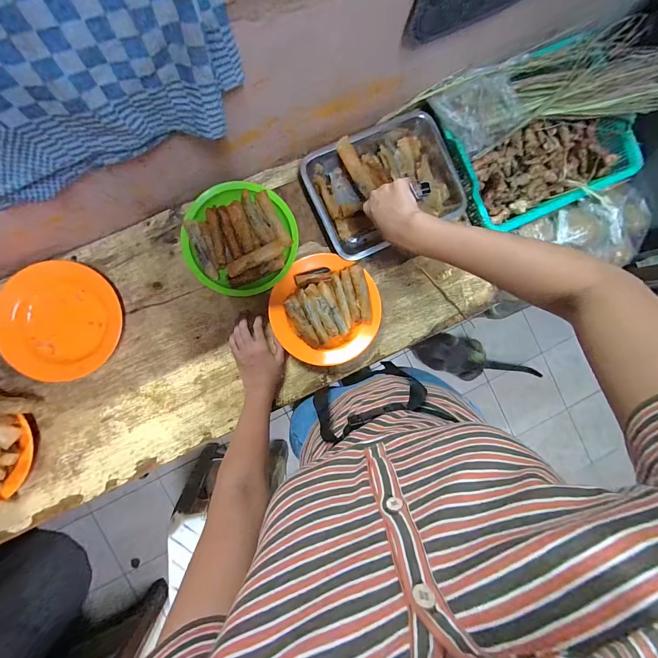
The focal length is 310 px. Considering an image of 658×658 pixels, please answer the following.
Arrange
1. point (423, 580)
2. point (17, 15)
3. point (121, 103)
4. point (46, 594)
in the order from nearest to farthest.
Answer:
point (423, 580), point (17, 15), point (121, 103), point (46, 594)

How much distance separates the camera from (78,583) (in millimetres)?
1210

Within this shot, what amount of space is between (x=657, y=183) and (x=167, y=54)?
103.1 centimetres

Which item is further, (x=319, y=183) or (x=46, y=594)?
(x=46, y=594)

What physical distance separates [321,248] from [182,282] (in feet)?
0.917

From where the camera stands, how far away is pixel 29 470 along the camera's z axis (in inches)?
21.83

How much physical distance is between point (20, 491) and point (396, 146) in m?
0.964

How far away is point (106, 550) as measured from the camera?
1246 millimetres

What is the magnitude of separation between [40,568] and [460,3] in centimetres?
194.5

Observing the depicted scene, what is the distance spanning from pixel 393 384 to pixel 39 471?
26.10 inches

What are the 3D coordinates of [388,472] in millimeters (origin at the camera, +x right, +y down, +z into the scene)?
(46, 110, 237)

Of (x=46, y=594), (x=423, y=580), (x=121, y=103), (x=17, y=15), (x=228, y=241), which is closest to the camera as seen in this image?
(x=423, y=580)

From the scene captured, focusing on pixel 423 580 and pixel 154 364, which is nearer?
pixel 423 580

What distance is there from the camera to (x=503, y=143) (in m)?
0.655

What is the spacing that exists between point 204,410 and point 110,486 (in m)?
0.221

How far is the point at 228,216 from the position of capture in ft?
1.867

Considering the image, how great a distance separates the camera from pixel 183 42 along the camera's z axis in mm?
305

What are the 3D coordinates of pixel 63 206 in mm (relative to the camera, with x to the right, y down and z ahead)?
(-394, -182, 459)

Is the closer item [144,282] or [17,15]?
[17,15]

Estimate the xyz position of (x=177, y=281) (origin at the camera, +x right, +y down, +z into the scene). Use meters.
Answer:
(-0.294, -0.092, 0.600)

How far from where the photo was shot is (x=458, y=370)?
1.271 meters

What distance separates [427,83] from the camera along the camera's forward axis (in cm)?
58.6

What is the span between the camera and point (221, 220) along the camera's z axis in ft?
1.862
